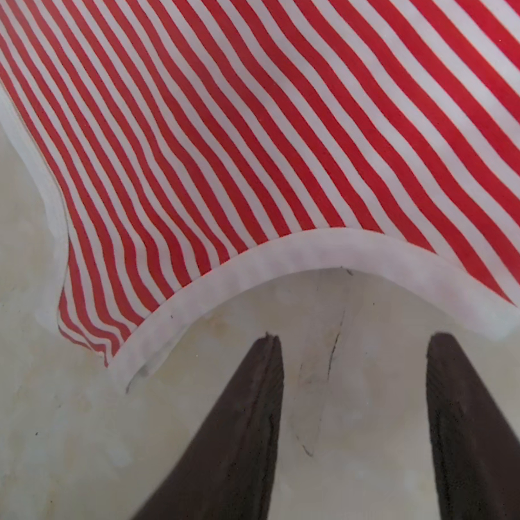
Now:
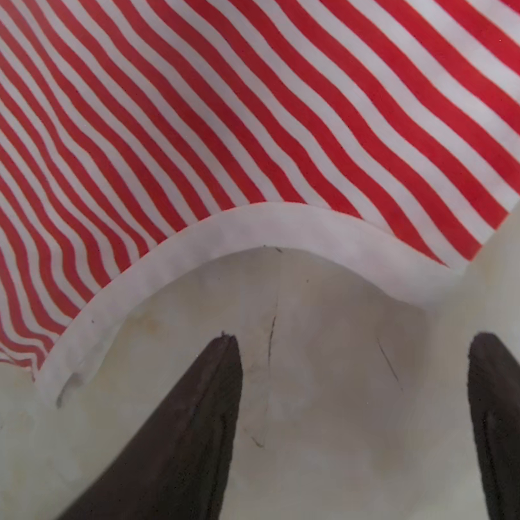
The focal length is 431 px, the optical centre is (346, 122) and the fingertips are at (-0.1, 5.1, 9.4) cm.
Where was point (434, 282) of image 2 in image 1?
[501, 318]
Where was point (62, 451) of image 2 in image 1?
[115, 436]
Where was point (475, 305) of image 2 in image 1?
out of view
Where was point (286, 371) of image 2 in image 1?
[344, 385]
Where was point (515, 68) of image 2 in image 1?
out of view
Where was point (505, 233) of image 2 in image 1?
out of view
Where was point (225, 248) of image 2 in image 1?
[303, 265]
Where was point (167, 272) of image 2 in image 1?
[245, 281]
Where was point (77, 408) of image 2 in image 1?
[138, 397]
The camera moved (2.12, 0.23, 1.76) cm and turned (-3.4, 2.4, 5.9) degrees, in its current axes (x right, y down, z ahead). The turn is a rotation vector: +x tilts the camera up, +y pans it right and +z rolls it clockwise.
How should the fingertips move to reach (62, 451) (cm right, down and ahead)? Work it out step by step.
Match in image 1: (115, 436)
Lens distortion: small
Corrected for the turn = (115, 436) rotated by (3.4, -2.4, -5.9) degrees = (133, 427)
Disparity in x = 133 − 62 = 71 px
Pixels from centre = 133 − 346 = -213 px
Depth = (focal length × move right − pixels from centre × move ahead) / disparity = (431 × 2.12 − (-213) × 1.76) / 71 = (913.72 − (-374.88)) / 71 = 1288.6 / 71 = 18.1 cm
Right of the camera ≈ -12.0 cm
Down from the camera ≈ 12.9 cm
Offset = (right, down, depth) − fingertips = (-12.0, 12.9, 18.1) − (-0.1, 5.1, 9.4) = (-11.9, 7.8, 8.7) cm
Between the fingers? no
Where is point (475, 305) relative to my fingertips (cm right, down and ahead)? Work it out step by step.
Match in image 1: out of view, so can't triangulate
Depth ≈ 11.7 cm
Right of the camera ≈ 3.5 cm
Down from the camera ≈ 4.6 cm
Offset = (right, down, depth) − fingertips = (3.5, 4.6, 11.7) − (-0.1, 5.1, 9.4) = (3.6, -0.5, 2.3) cm
Between the fingers? no
